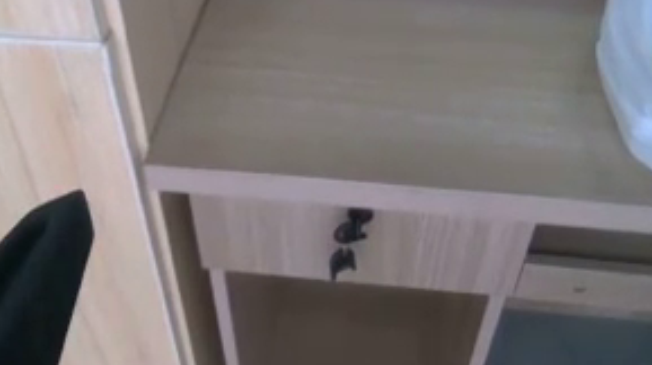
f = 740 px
Input: What's the depth of the point at (418, 269) in this frame? Report lengths in mm. A rough figure will do. Leave out the unit.
Output: 629
Input: Given the point at (71, 7) and the point at (307, 73), return the one closer to the camera.
Output: point at (71, 7)
Input: What's the z-distance of the point at (326, 125) from the camera? Report lengths in mm. A rough figure will do. Leave out the unit.
Output: 595
Input: How far is the point at (413, 235) from where the picture was taken? Report lengths in mm. A rough figure will do. Leave out the unit.
Output: 597
Input: Which of the point at (16, 104) and the point at (183, 86) is at the front, depth-wise?
Output: point at (16, 104)
